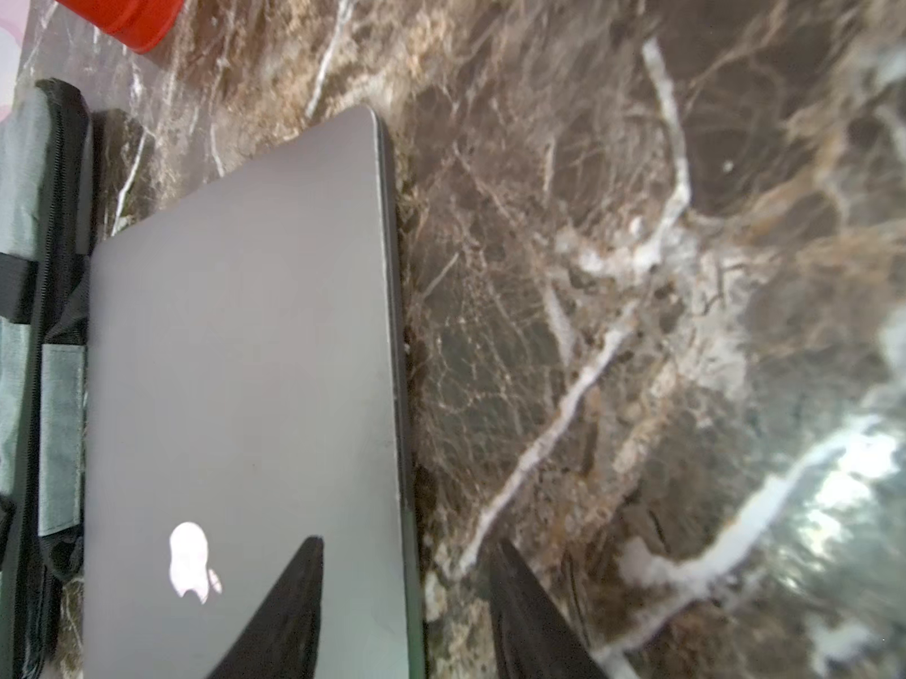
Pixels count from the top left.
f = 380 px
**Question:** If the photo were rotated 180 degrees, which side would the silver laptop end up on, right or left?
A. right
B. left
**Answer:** A

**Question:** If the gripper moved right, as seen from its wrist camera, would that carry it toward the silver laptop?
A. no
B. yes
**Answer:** A

